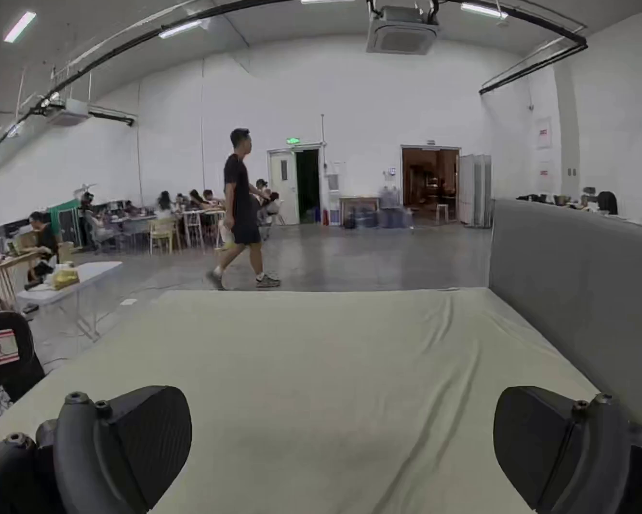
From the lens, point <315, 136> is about 21.7 feet away.
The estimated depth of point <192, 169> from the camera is 23.2 feet.
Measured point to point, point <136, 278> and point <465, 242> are 18.6 feet apart.
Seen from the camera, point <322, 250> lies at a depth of 15.0 feet.
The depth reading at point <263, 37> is 18.5 feet.
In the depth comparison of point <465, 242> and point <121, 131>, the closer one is point <465, 242>.
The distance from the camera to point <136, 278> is 11.5 feet.
